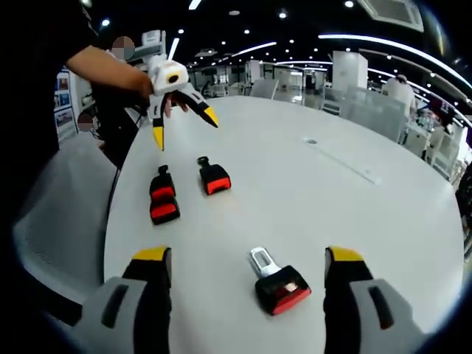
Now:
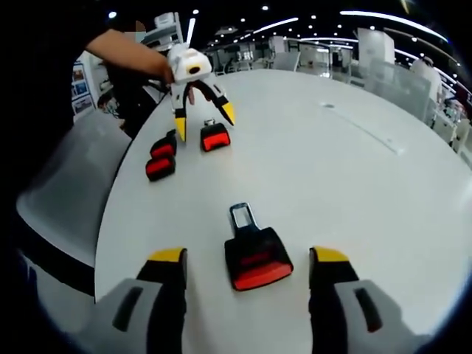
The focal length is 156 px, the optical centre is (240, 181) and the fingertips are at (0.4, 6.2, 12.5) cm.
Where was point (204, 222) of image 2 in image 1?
[225, 266]
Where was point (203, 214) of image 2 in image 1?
[222, 259]
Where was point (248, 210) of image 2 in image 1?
[265, 253]
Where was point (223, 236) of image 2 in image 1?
[246, 276]
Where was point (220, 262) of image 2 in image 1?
[252, 300]
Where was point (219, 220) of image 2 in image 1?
[239, 264]
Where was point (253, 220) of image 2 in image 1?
[272, 260]
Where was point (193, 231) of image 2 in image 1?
[216, 275]
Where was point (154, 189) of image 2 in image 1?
[161, 234]
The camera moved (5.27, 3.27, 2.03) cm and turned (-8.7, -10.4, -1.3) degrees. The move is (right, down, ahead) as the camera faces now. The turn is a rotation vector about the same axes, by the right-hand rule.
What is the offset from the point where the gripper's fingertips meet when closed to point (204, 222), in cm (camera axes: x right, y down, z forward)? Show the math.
Same point in image 1: (225, 266)
Lens distortion: noticeable, but triangulation still works here
Without the rotation = (225, 266) rotated by (8.7, 10.4, 1.3) degrees = (252, 237)
Shift in x = 252 - 204 = 48 px
Pixels from centre = 252 - 240 = 12 px
Depth = (focal length · move right - pixels from centre · move ahead) / shift = (156 · 5.27 - 12 · 2.03) / 48 = (822.12 - 24.36) / 48 = 797.76 / 48 = 16.6 cm
Right of the camera ≈ -4.0 cm
Down from the camera ≈ 4.5 cm
Offset = (right, down, depth) - fingertips = (-4.0, 4.5, 16.6) - (0.4, 6.2, 12.5) = (-4.4, -1.7, 4.1) cm
If I closed now, would that point be between the fingertips? no
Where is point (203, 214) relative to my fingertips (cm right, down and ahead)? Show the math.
Same point in image 1: (222, 259)
Lens distortion: small
Without the rotation = (222, 259) rotated by (8.7, 10.4, 1.3) degrees = (249, 231)
Shift in x = 249 - 203 = 46 px
Pixels from centre = 249 - 240 = 9 px
Depth = (focal length · move right - pixels from centre · move ahead) / shift = (156 · 5.27 - 9 · 2.03) / 46 = (822.12 - 18.27) / 46 = 803.85 / 46 = 17.5 cm
Right of the camera = (x - centre x) · depth / focal length = (203 - 240) · 17.5 / 156 = -4.2 cm
Down from the camera = (y - centre y) · depth / focal length = (214 - 181) · 17.5 / 156 = 3.7 cm
Offset = (right, down, depth) - fingertips = (-4.2, 3.7, 17.5) - (0.4, 6.2, 12.5) = (-4.6, -2.5, 5.0) cm
If I closed now, would that point be between the fingertips? no
